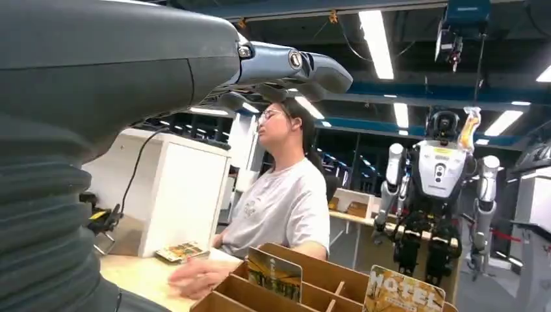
Quick one: depth of point [412, 225]? Roughly is fine.
2.03 m
Quick one: depth of point [206, 194]? Roughly is fine.
0.69 m
Quick one: depth of point [440, 243]? Roughly is fine.
1.90 m
Quick one: depth of point [418, 258]? Roughly is fine.
2.06 m
Quick one: depth of point [256, 278]? Roughly is fine.
0.26 m
Quick one: depth of point [99, 228]? Roughly is fine.
0.51 m
What's the camera depth reading for point [151, 252]? Roughly is fine.
0.57 m
